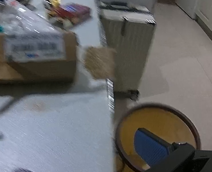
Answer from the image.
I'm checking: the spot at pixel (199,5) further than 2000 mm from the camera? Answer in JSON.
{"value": true}

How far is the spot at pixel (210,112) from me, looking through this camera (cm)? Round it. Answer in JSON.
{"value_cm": 137}

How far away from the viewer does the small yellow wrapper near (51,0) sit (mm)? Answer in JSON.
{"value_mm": 479}

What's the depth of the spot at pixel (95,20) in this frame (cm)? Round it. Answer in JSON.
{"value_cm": 45}

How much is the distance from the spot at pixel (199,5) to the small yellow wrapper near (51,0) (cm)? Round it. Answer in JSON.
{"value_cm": 247}

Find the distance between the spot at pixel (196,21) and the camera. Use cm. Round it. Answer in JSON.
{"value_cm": 255}

